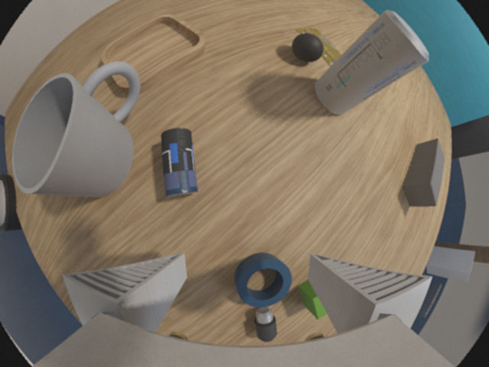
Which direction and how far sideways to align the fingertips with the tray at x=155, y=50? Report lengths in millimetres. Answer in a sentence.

The left-right offset of the tray with respect to the end effector is 107 millimeters to the left.

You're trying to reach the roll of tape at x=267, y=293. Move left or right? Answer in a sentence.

Relative to the end effector, the roll of tape falls on the right.

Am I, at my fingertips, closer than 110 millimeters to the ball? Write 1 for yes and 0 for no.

0

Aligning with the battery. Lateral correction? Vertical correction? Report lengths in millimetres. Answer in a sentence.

For the TCP to aim directly at the battery, the required in-plane correction is 50 millimeters to the left and 69 millimeters up.

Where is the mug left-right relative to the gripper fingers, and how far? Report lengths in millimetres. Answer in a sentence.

To be in line with the mug, the fingertips should slide 91 millimeters to the left.

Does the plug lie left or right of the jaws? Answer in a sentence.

To grasp the plug, the jaws have to slide right.

